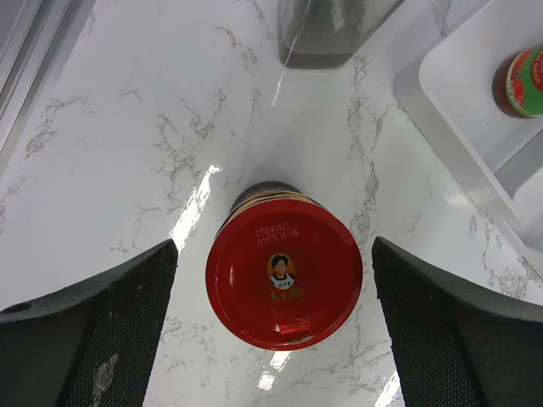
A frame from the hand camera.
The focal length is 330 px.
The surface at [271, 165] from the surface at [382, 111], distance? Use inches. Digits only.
3.9
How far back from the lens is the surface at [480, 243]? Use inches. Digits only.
11.2
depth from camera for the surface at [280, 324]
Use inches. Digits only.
5.4
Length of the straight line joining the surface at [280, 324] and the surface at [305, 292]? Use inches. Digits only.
0.7
